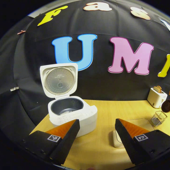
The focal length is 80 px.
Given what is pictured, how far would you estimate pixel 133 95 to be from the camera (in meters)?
0.602

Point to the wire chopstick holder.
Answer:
(158, 117)

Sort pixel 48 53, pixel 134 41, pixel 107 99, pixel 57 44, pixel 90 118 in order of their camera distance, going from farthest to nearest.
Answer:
pixel 107 99
pixel 48 53
pixel 57 44
pixel 134 41
pixel 90 118

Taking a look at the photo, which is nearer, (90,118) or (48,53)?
(90,118)

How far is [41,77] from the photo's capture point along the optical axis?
0.402m

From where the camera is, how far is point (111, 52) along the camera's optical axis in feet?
1.481

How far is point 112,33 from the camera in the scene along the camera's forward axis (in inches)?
14.86

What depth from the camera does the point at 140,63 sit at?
436 mm

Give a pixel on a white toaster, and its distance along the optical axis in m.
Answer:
(157, 96), 0.435 m

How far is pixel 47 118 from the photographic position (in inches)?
19.51

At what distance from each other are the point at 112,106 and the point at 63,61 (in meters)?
0.588

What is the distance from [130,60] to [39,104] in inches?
39.38

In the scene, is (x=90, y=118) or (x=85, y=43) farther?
(x=85, y=43)

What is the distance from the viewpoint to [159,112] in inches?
14.64

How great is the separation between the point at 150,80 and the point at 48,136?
77.4cm

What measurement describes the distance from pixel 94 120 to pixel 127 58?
1.624ft

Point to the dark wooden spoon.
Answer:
(168, 106)

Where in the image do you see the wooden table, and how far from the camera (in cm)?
[104, 111], 55.7 cm

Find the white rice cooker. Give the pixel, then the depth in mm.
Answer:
(73, 113), 307 mm

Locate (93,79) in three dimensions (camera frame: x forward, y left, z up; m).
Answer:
(0.587, -0.061, 0.047)

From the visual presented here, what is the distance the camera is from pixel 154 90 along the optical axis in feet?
1.591

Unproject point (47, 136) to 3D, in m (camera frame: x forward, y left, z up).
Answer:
(0.067, 0.053, -0.072)

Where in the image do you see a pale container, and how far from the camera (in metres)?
(117, 141), 0.253 metres
